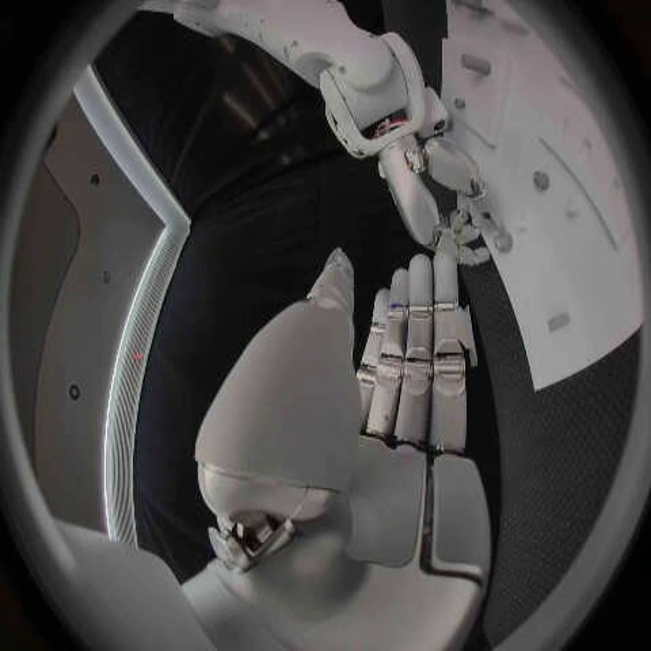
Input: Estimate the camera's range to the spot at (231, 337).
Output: Roughly 896 millimetres from the viewpoint.
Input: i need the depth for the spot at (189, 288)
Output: About 1114 millimetres from the camera.
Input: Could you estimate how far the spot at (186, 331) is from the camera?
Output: The camera is 986 millimetres from the spot at (186, 331).
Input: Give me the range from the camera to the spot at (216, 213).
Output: I'd say 1362 millimetres.
